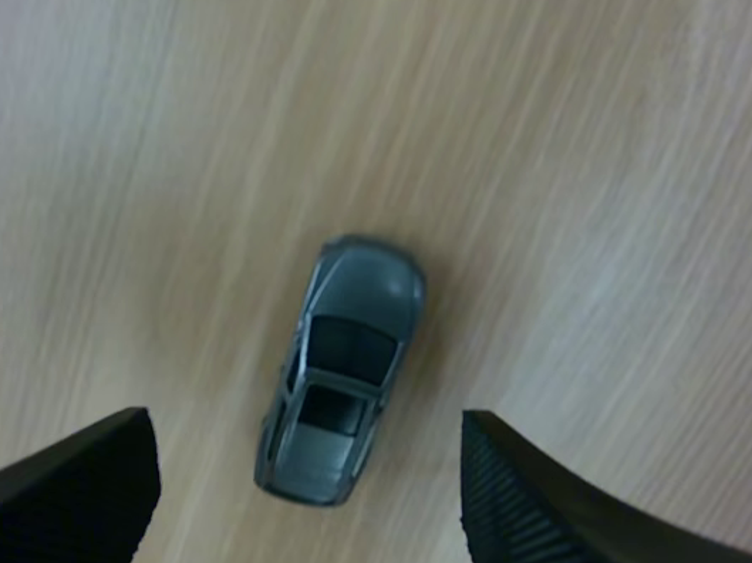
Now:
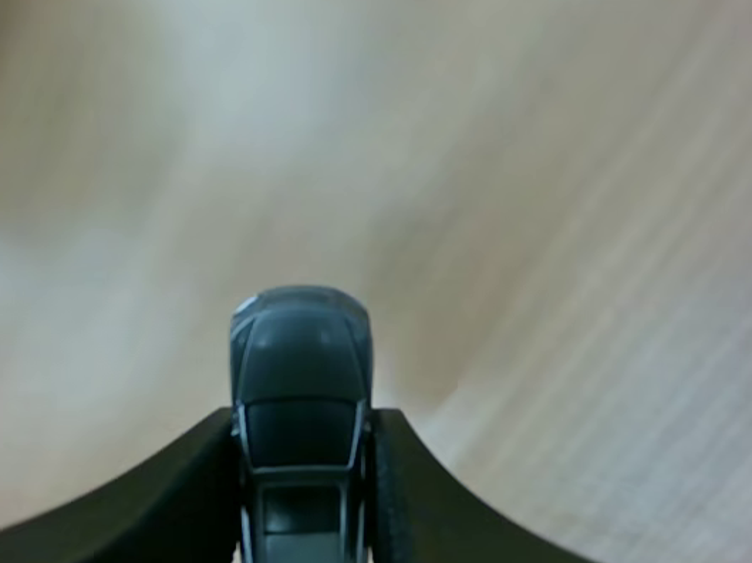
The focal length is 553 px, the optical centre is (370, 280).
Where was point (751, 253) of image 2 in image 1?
[479, 112]
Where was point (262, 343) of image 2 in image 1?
moved
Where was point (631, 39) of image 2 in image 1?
out of view
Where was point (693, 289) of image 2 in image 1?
[425, 173]
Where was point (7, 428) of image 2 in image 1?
out of view
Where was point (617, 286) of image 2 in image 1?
[339, 192]
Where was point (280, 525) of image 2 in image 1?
moved
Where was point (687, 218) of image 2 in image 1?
[395, 85]
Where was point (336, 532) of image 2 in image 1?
moved
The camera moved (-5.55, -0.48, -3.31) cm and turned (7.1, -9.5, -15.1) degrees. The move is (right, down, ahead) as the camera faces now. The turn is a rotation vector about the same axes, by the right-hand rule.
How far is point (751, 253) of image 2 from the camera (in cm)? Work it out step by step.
In image 1: (479, 112)
Lens distortion: small
Corrected for the turn = (479, 112) rotated by (-7.1, 9.5, 15.1) degrees = (606, 224)
Disparity in x = 606 - 751 = -145 px
Pixels from centre = 606 - 370 = 236 px
Depth = (focal length * move right - pixels from centre * move ahead) / disparity = (553 * (-5.55) - 236 * (-3.31)) / (-145) = (-3069.15 - (-781.16)) / (-145) = -2287.99 / (-145) = 15.8 cm
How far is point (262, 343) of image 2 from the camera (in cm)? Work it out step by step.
In image 1: it moved, so can't triangulate
Estimated depth ~ 9.9 cm
